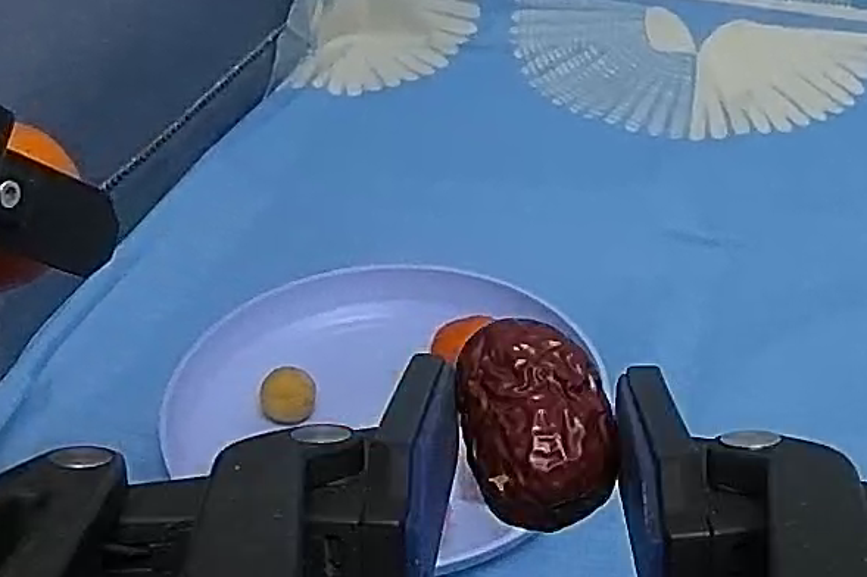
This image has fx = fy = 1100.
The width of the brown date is 0.7 inches.
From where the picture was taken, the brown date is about 5.0 inches away.
